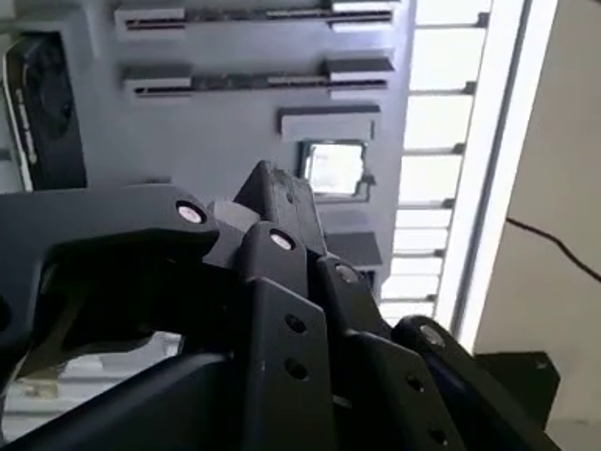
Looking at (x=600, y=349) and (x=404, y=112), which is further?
(x=600, y=349)

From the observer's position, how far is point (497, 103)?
14.83 inches

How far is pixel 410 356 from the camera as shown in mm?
101

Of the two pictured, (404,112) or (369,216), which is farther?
(369,216)

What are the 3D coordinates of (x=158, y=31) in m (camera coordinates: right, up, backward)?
(-0.073, 0.099, -0.308)

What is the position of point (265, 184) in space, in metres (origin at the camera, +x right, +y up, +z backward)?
(-0.009, 0.010, -0.149)

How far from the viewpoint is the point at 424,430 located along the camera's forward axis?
0.083 metres

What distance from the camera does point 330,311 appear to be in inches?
4.37

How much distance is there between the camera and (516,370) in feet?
5.194

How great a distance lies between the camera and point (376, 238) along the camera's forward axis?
0.406 meters

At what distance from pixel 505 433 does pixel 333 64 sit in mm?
268

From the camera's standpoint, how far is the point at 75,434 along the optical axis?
0.065 metres

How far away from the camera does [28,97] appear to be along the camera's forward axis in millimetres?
271

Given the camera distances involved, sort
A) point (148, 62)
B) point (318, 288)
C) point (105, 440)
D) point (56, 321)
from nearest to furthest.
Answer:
point (105, 440), point (56, 321), point (318, 288), point (148, 62)

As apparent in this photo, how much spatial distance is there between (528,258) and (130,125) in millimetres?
1272

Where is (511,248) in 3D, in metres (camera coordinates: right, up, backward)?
(0.474, -0.050, -1.434)

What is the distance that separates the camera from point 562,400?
173.7 cm

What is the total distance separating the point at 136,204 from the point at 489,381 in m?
0.070

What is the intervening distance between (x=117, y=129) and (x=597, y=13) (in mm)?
1093

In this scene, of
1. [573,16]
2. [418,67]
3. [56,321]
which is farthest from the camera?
[573,16]

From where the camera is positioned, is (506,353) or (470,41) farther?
(506,353)

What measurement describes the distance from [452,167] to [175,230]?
31.9 cm

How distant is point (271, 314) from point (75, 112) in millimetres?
269
